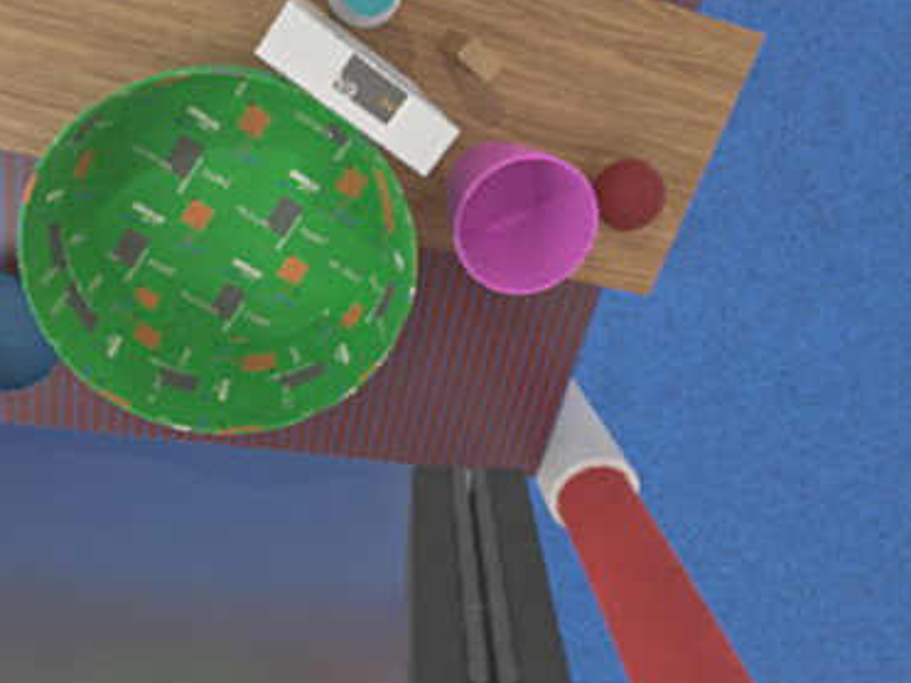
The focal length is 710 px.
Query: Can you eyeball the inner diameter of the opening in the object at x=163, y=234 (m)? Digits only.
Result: 0.247
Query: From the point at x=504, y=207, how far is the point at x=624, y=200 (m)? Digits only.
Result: 0.094
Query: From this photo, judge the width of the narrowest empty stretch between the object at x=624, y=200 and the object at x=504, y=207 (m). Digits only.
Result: 0.029
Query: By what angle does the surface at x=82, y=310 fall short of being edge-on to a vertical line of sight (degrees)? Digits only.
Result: 7
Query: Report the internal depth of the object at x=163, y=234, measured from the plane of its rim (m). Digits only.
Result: 0.108
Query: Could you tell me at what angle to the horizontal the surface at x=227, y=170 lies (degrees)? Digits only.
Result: 0
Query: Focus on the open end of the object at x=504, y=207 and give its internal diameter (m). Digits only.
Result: 0.095
